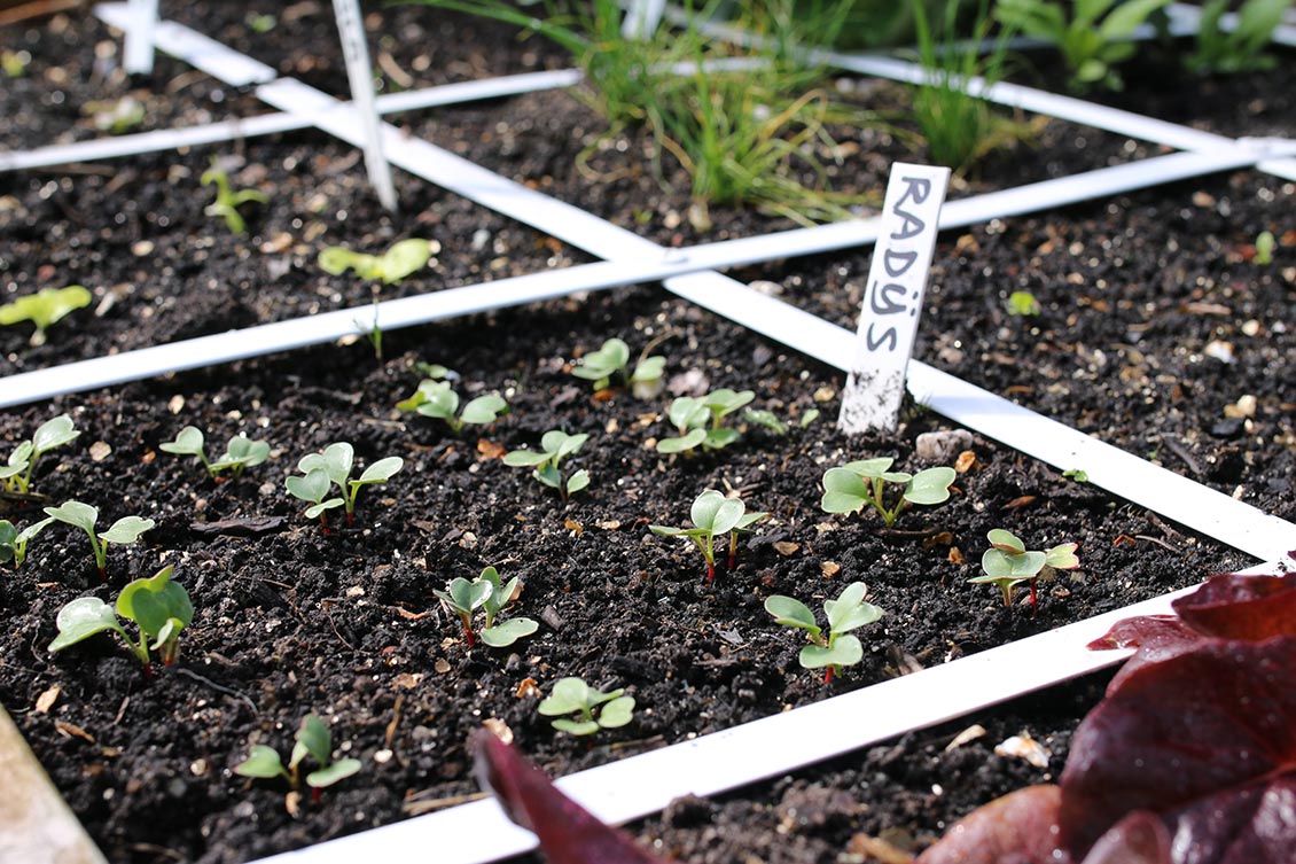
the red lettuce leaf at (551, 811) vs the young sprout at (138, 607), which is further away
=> The young sprout.
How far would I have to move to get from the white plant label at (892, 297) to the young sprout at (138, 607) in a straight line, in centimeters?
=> 28.3 cm.
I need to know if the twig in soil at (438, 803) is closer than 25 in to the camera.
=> Yep.
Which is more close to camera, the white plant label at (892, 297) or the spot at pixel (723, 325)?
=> The white plant label at (892, 297).
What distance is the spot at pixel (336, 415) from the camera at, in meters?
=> 0.696 m.
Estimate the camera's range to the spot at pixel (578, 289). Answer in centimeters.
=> 76.4 cm.
